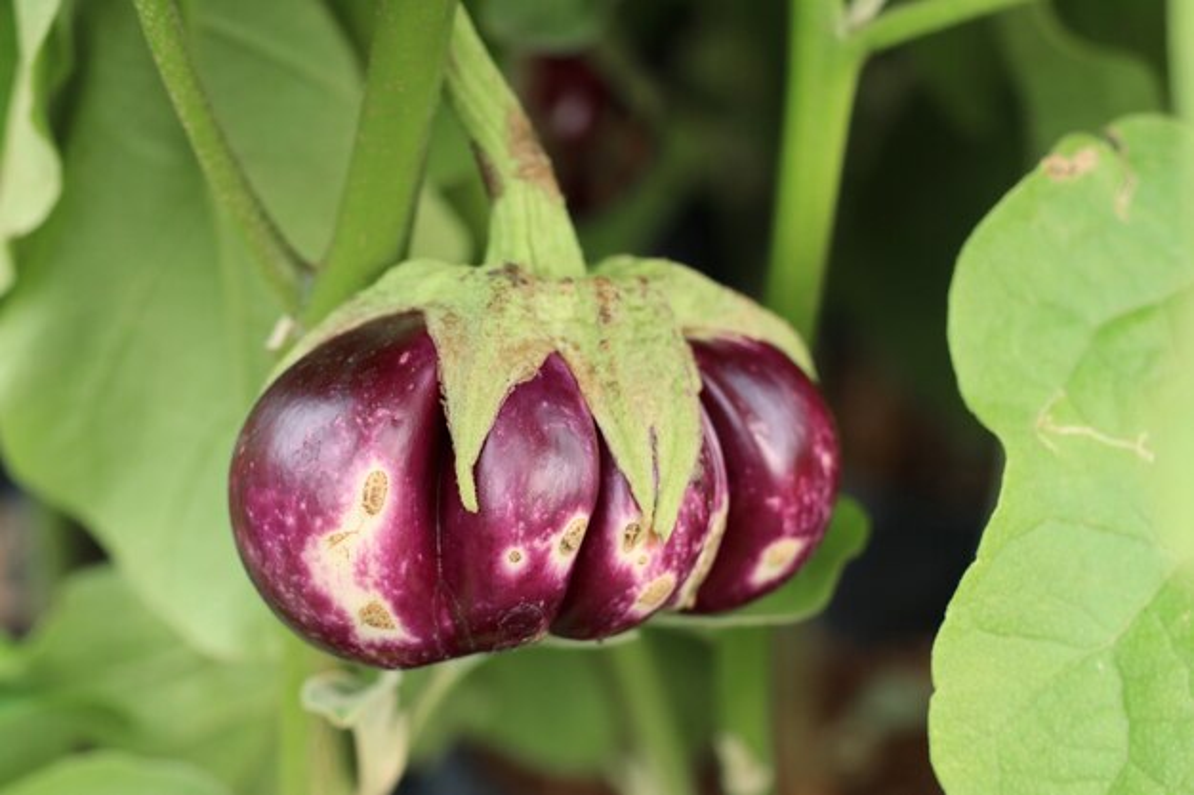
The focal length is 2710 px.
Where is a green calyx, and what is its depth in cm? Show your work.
Position in the image: (588, 338)
Opposite edges: (332, 315), (805, 365)
Size in pixels = √((805 - 332)² + (365 - 315)²) = 476 px
Physical size ≈ 7.7 cm
Depth = focal length · physical size / size in pixels = 2710 · 7.7 / 476 = 43.8 cm
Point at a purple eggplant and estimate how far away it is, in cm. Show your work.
Position in the image: (538, 502)
Opposite edges: (235, 513), (836, 485)
Size in pixels = √((836 - 235)² + (513 - 485)²) = 602 px
Physical size ≈ 9.6 cm
Depth = focal length · physical size / size in pixels = 2710 · 9.6 / 602 = 43.2 cm
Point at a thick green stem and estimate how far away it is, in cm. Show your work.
Position in the image: (510, 164)
Opposite edges: (456, 16), (554, 275)
Size in pixels = √((554 - 456)² + (275 - 16)²) = 277 px
Physical size ≈ 4.8 cm
Depth = focal length · physical size / size in pixels = 2710 · 4.8 / 277 = 47.0 cm
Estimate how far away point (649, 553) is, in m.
0.437
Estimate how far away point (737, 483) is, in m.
0.464
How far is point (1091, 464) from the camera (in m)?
0.472
